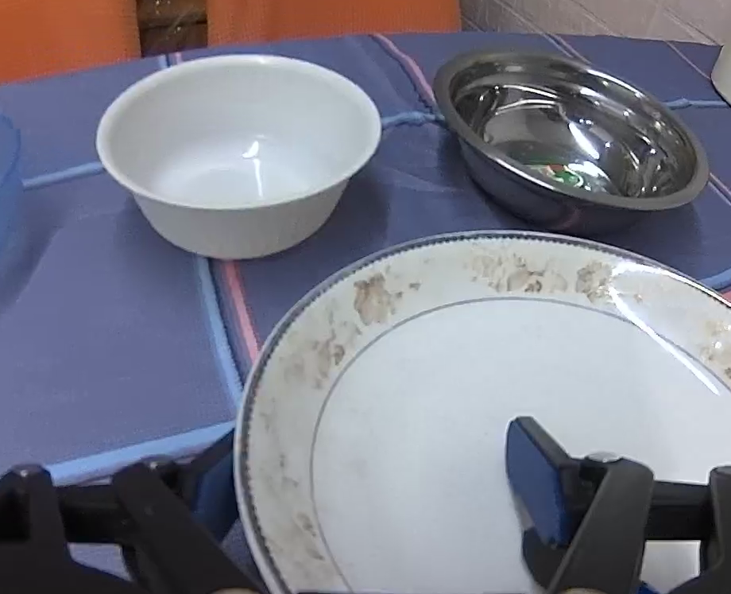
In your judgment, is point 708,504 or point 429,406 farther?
point 429,406

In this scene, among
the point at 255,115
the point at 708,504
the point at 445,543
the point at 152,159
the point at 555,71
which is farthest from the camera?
the point at 555,71

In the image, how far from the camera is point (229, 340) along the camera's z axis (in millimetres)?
208

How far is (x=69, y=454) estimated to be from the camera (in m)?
0.170

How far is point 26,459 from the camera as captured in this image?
6.53 inches

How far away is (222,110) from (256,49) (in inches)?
5.01

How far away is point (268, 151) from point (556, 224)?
0.135 meters

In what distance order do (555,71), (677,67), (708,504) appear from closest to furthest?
1. (708,504)
2. (555,71)
3. (677,67)

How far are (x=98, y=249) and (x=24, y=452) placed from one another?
0.310 ft

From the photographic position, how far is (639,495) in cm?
8.5

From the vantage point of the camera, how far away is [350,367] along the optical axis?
16.5 cm

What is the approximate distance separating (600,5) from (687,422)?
0.725m

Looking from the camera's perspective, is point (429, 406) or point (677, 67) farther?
point (677, 67)

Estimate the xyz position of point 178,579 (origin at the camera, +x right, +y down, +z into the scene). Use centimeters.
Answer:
(-2.4, 3.5, 6.6)

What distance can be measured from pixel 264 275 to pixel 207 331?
34 mm

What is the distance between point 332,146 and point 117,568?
0.184 m

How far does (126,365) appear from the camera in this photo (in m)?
0.196

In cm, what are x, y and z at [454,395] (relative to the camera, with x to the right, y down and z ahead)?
(2.6, 2.9, 17.1)

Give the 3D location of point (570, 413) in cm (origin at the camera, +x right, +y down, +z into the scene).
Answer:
(6.2, 3.6, 17.1)

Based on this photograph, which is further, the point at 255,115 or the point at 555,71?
the point at 555,71

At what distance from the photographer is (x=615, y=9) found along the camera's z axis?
675 mm

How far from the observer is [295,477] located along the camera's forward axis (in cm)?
13.7

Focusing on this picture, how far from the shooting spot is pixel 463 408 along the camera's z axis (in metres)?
0.169
